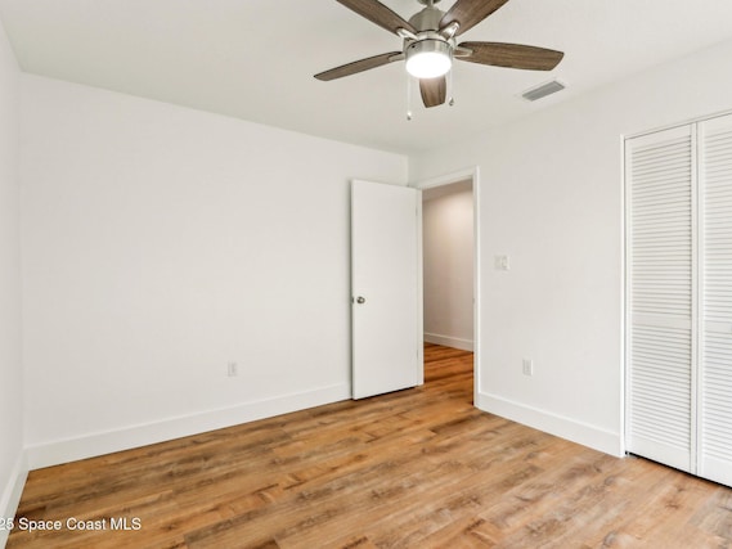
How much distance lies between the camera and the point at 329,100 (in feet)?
9.48

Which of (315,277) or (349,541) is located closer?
(349,541)

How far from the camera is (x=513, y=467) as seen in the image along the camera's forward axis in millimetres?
2466

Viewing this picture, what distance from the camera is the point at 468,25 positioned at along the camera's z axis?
161cm

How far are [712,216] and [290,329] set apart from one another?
3044 mm

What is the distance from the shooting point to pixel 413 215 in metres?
4.20

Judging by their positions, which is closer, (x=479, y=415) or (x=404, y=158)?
(x=479, y=415)

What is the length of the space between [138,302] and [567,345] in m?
3.10

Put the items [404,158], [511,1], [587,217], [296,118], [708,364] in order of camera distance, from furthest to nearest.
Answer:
1. [404,158]
2. [296,118]
3. [587,217]
4. [708,364]
5. [511,1]

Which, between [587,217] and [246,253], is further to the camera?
[246,253]

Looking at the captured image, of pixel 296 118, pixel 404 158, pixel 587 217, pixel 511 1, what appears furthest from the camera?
pixel 404 158

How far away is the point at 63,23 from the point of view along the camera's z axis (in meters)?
2.03

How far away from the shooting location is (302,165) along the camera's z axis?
11.8 ft

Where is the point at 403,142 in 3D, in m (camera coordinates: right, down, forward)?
(0.36, -1.26, 3.82)

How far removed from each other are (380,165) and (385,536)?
326cm

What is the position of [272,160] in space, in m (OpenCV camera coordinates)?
(-0.79, -0.97, 3.44)

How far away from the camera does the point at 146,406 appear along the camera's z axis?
2.90 m

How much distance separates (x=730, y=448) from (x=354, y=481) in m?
2.10

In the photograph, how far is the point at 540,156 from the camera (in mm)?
3037

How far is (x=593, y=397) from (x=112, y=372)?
3306mm

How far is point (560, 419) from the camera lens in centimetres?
290

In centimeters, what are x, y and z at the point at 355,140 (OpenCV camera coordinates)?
(-9, -127, 380)

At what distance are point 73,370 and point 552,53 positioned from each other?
10.8 feet
